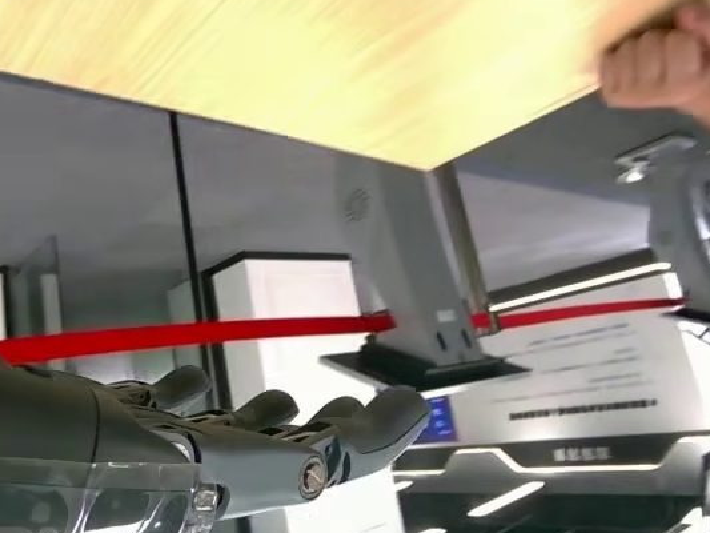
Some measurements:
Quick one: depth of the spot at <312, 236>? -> approx. 3.70 m
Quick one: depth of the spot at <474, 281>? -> approx. 2.09 m
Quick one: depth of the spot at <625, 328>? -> approx. 6.32 m
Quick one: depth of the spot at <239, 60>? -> approx. 0.41 m
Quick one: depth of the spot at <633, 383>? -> approx. 6.25 m
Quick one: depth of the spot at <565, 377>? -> approx. 6.62 m
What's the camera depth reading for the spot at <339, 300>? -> approx. 4.10 m
